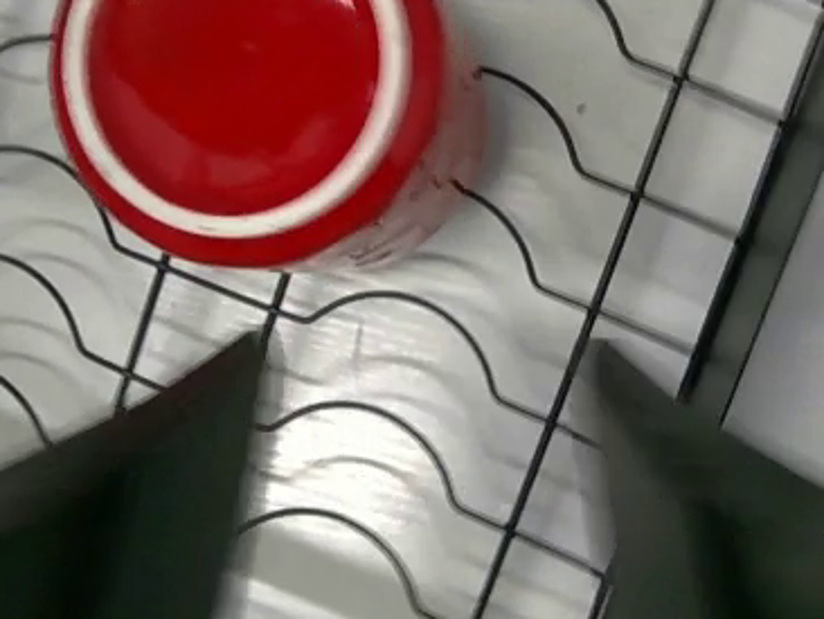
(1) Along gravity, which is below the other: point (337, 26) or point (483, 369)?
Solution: Point (483, 369).
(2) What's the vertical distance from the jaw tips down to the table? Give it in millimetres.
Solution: About 129 millimeters.
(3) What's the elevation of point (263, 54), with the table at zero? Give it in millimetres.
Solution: About 105 millimeters.
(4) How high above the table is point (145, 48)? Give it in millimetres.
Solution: About 105 millimeters.
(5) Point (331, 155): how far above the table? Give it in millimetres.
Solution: About 106 millimeters.
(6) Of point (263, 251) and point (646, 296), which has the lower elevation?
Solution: Point (646, 296).
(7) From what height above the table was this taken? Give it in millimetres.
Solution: About 276 millimeters.
